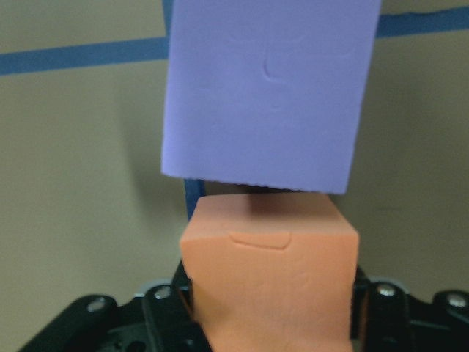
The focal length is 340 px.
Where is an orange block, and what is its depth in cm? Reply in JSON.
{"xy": [269, 272], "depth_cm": 11.5}
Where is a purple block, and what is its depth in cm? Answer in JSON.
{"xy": [267, 92], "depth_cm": 10.0}
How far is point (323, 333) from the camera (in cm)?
11.9
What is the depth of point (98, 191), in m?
0.174
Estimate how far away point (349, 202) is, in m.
0.170
